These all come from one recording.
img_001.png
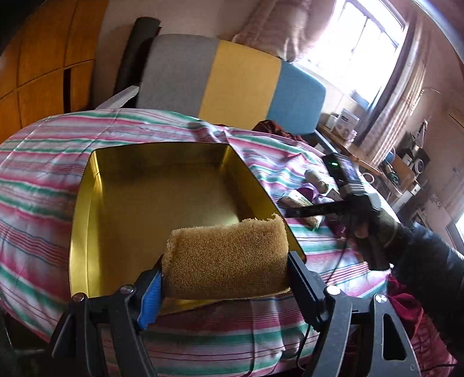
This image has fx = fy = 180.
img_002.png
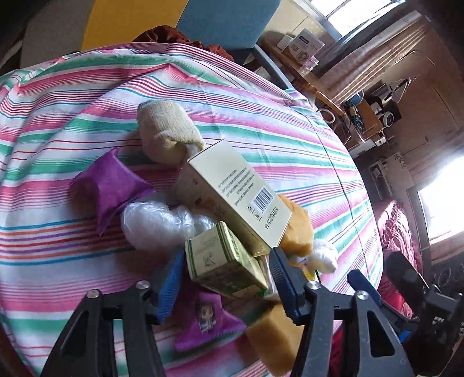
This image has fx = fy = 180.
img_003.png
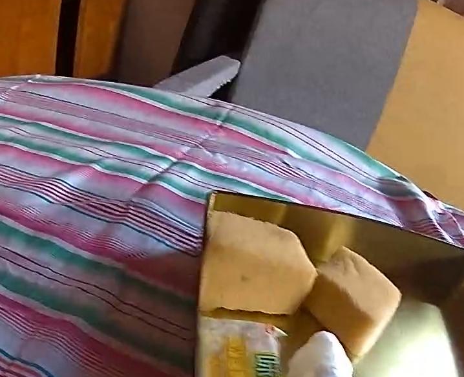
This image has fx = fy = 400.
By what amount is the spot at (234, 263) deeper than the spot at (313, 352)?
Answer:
4.5 cm
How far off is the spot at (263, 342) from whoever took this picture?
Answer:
21.6 cm
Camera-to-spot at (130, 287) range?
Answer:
26.2 cm
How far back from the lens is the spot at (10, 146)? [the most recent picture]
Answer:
40.2 cm
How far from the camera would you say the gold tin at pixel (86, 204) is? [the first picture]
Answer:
20.3 cm
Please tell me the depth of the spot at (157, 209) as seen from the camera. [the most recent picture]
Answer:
34.5 cm
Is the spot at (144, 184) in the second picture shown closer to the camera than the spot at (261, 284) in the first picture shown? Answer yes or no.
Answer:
no
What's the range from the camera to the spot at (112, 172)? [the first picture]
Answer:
28.5 cm
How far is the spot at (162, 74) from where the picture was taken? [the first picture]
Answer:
79.6 cm
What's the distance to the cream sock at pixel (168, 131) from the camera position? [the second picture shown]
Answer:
13.6 cm
